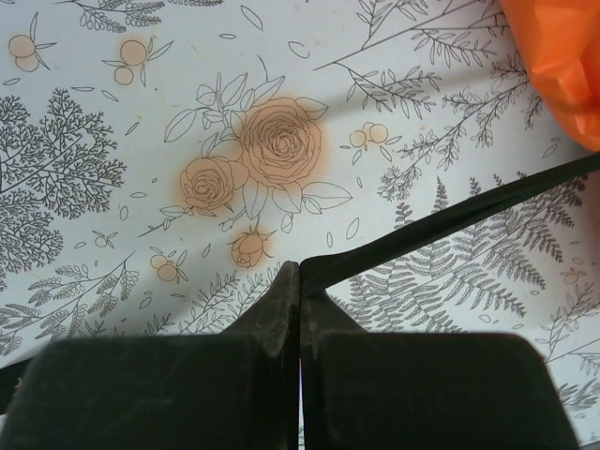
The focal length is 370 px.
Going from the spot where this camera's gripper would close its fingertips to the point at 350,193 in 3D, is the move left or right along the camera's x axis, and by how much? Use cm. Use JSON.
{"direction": "right", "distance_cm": 2.6}

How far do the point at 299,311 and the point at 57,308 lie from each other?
16.7 centimetres

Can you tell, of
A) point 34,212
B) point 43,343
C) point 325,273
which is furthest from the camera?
point 43,343

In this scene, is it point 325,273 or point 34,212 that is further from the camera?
point 34,212

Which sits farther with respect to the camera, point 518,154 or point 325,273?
point 518,154

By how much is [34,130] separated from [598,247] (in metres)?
0.302

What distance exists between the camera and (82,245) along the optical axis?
188 mm

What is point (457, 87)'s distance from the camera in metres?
0.177

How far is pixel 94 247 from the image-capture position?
7.43 inches

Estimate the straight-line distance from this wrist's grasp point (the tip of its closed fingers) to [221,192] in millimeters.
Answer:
63

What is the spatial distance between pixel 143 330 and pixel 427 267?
16.1 cm

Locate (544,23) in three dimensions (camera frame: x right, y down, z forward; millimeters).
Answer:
(91, -75, 134)

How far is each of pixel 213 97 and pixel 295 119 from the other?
0.040 metres

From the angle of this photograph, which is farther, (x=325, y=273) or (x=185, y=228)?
(x=185, y=228)

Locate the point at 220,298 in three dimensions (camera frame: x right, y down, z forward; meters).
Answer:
(-0.041, 0.040, 0.201)

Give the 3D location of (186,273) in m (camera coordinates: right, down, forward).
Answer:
(-0.059, 0.025, 0.196)

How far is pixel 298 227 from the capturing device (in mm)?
192

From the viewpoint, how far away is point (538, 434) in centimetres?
2.8

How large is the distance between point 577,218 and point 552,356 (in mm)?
89

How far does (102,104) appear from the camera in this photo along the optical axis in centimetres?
17.0

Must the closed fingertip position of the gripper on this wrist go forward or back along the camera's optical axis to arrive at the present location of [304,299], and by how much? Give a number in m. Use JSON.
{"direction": "back", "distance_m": 0.046}

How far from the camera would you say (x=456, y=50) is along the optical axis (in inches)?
6.79

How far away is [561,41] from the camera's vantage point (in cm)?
13.8

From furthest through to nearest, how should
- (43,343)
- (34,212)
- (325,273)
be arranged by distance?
(43,343), (34,212), (325,273)

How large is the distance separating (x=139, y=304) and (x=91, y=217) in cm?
5.3

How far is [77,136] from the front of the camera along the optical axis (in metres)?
0.173

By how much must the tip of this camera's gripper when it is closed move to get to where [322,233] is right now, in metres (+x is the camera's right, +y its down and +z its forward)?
(0.013, -0.014, 0.045)
